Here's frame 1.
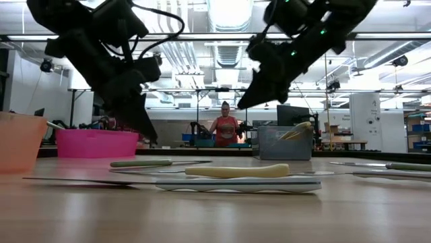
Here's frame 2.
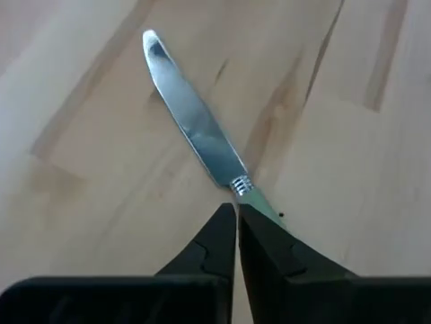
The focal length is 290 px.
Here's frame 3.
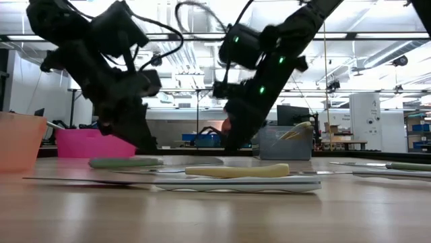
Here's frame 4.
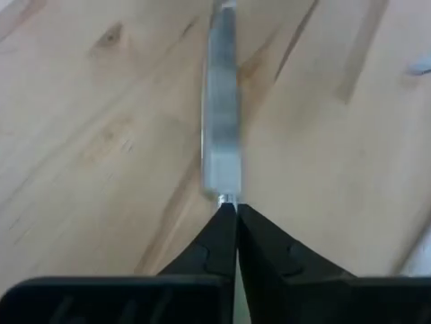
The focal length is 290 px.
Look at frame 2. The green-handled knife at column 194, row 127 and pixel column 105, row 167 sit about 5.4 centimeters from each other.
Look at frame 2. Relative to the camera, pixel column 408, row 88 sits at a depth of 18.9 centimeters.
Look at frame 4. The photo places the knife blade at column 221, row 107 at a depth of 14.5 centimeters.
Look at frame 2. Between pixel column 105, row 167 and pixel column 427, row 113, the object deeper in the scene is pixel column 427, row 113.
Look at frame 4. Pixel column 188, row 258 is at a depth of 6.4 centimeters.
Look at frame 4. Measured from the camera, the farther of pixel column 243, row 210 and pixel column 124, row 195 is pixel column 124, row 195.
